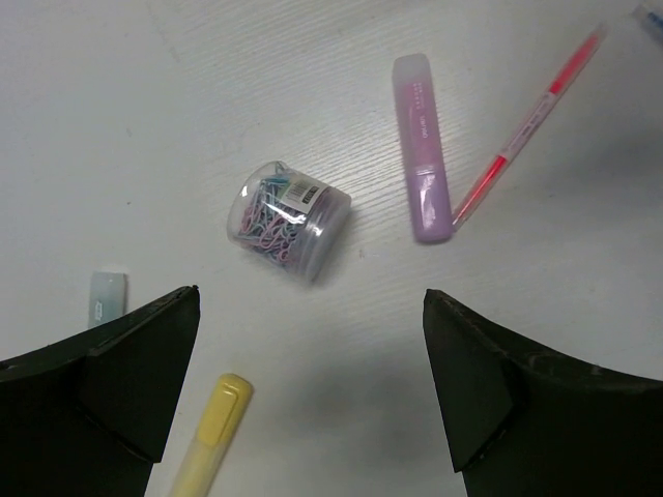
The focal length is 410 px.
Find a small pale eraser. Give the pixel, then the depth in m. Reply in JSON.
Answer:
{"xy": [108, 296], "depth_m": 0.284}

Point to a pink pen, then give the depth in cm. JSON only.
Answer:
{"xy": [527, 122], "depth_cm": 25.3}

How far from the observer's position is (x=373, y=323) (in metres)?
0.27

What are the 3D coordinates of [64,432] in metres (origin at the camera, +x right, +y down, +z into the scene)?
(-0.048, 0.033, 0.074)

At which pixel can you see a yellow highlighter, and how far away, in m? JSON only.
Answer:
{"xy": [213, 435], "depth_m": 0.267}

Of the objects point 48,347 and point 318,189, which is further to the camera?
point 318,189

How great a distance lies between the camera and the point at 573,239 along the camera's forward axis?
250 millimetres

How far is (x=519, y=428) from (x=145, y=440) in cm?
9.2

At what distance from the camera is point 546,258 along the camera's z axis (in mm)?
253

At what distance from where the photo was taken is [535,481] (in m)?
0.07

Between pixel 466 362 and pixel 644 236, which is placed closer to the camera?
pixel 466 362

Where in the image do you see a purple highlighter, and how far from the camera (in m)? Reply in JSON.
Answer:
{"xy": [423, 147], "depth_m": 0.249}

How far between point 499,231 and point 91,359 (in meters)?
0.24

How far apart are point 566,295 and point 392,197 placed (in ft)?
0.41

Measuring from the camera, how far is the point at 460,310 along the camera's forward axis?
0.383 feet

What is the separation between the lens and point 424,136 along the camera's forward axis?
25.0 cm

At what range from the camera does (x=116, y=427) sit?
0.09 m

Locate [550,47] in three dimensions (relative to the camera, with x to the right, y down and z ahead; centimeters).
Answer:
(14.4, -13.0, 25.4)

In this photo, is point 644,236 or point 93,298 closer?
point 644,236

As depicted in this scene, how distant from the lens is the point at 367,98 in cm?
27.0
